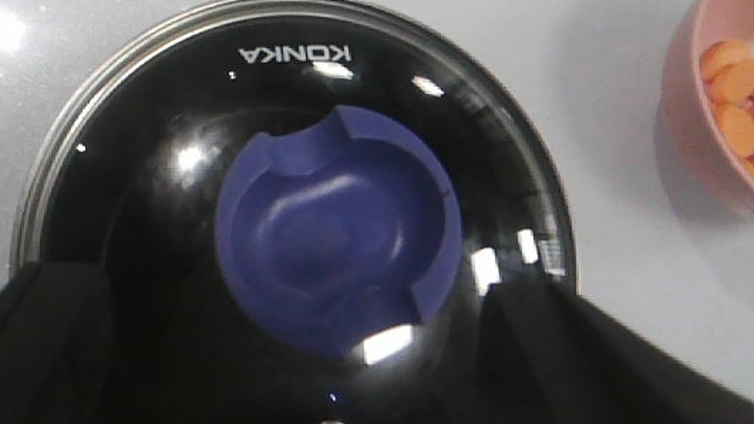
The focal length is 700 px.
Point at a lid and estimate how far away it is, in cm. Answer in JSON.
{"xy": [300, 182], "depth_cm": 17.6}
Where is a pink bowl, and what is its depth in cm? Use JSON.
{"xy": [720, 14], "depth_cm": 31.9}
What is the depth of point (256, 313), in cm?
16.1
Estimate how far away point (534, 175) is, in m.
0.224
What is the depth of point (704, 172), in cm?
28.8
